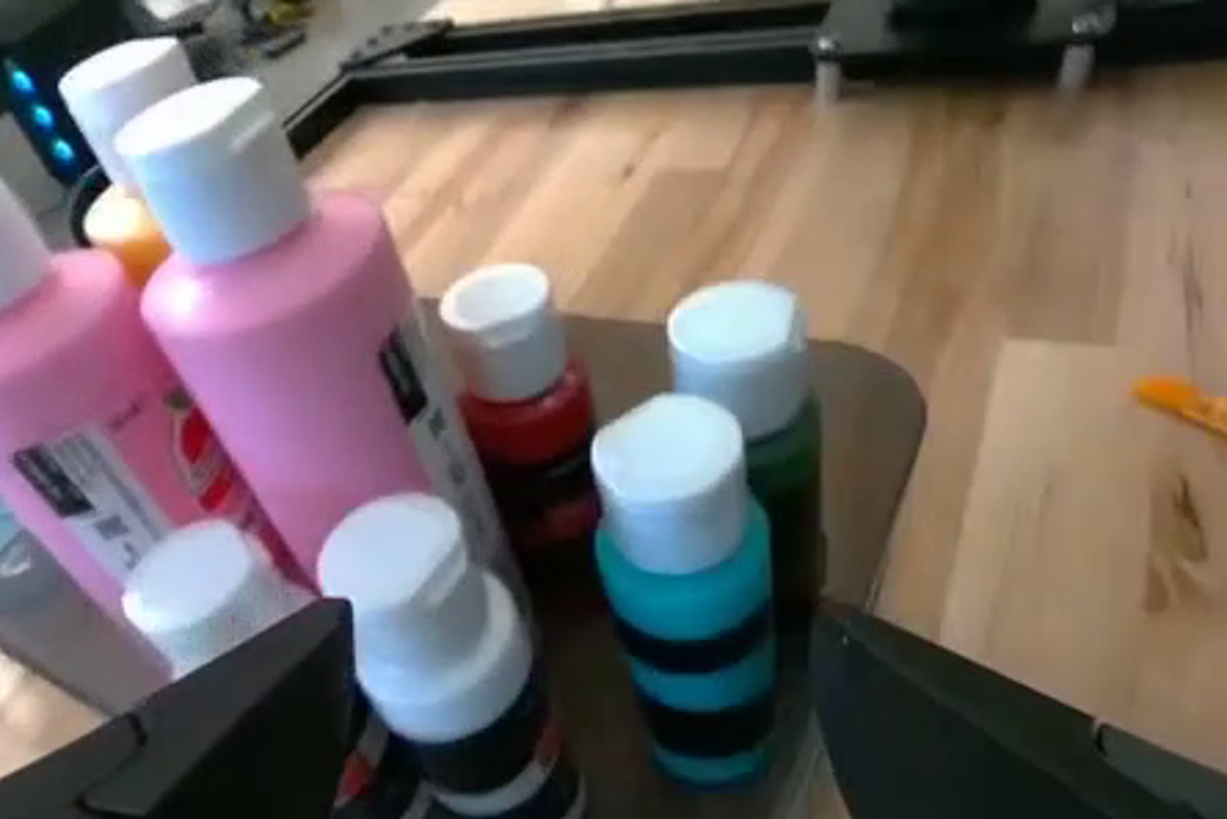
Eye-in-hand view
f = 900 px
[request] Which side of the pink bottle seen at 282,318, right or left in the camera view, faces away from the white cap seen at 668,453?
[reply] Left.
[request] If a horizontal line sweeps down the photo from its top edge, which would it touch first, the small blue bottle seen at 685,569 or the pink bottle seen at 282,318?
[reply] The pink bottle.
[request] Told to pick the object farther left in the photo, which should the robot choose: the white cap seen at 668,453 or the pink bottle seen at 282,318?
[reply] The pink bottle.
